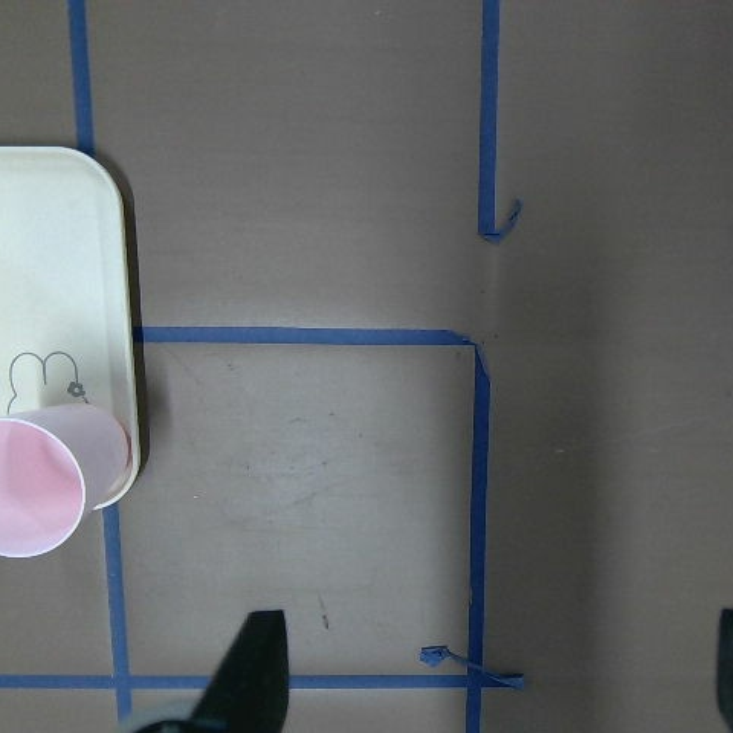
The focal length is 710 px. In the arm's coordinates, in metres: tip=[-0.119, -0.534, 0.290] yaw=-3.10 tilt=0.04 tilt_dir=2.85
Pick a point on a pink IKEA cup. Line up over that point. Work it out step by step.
Pink IKEA cup: pixel (38, 469)
Spot straight below the gripper: (459, 400)
Error right in the image ≈ -0.264 m
Error up in the image ≈ -0.034 m
Image right, in the arm's axes = (cos(yaw), sin(yaw)) = (cos(-3.10), sin(-3.10)) = (-0.999, -0.042)
Image up, in the arm's axes = (-sin(yaw), cos(yaw)) = (0.042, -0.999)
Move = error right × image right + error up × image up = -0.264 × (-0.999, -0.042) + (-0.034) × (0.042, -0.999) = (0.262, 0.045) m
Goal = tip + move = (-0.119, -0.534) + (0.262, 0.045) = (0.143, -0.489) m
Length of the move = √(0.262² + 0.045²) = 0.266 m
Lined up to begin with (within 0.02 m)? 0.266 ≥ 0.02, so no
